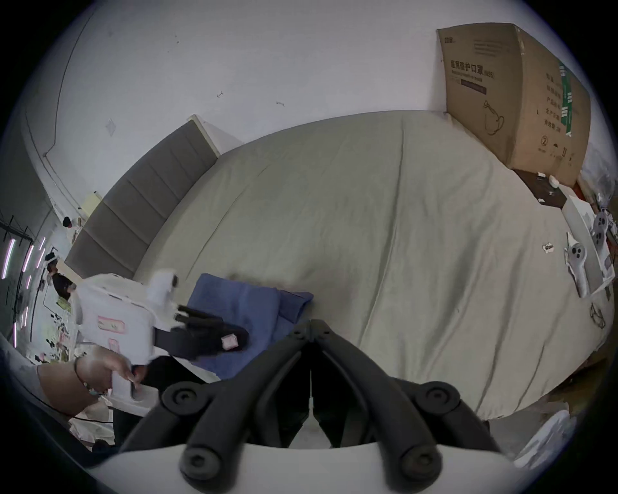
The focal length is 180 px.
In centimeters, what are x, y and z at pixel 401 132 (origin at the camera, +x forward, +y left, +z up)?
(53.8, -34.6, 43.0)

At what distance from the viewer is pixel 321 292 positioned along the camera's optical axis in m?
0.293

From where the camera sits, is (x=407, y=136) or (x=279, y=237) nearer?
(x=279, y=237)

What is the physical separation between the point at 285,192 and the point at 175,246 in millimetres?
459

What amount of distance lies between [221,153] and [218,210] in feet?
2.883

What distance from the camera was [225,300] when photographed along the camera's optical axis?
0.304m

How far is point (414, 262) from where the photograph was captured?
0.266 meters

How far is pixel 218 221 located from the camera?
540 mm

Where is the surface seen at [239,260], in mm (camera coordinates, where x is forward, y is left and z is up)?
(401, 159, -29)

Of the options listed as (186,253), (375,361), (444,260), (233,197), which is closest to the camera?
(375,361)

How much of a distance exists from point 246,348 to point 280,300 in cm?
9.4

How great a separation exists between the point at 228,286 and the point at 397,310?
0.293 meters

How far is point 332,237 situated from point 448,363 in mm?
294

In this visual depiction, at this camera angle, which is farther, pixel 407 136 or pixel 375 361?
pixel 407 136

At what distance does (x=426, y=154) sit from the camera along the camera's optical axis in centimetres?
42.0

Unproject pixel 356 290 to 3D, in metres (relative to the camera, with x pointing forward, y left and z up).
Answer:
(0.276, -0.074, -0.068)

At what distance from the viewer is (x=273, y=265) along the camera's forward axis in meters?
0.360

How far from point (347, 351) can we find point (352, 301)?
0.670 ft

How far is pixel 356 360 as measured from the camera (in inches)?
2.60

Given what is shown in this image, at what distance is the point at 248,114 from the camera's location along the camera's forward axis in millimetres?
897

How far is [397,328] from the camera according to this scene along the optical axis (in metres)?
0.221

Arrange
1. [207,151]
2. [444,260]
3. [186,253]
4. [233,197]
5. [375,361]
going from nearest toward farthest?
[375,361], [444,260], [186,253], [233,197], [207,151]
